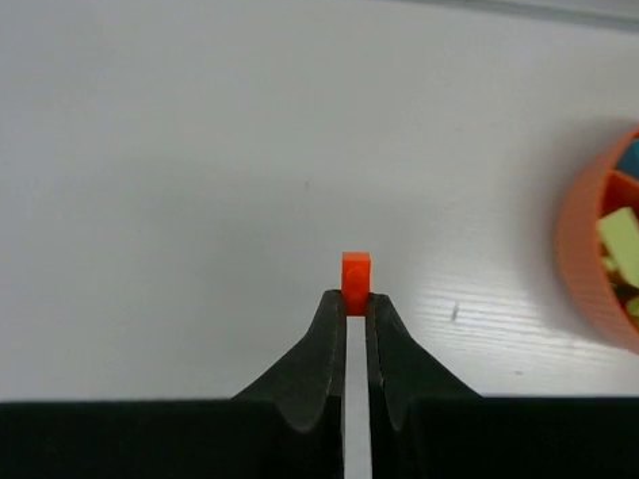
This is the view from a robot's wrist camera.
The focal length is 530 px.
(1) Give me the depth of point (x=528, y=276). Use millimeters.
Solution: 348 mm
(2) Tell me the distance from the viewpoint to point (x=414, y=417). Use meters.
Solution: 0.039 m
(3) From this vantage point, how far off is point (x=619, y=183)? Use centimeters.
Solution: 26.1 cm
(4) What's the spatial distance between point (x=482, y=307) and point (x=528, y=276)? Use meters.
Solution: 0.038 m
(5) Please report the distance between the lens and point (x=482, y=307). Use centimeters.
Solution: 35.1 cm
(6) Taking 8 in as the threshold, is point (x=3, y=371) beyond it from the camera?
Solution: Yep
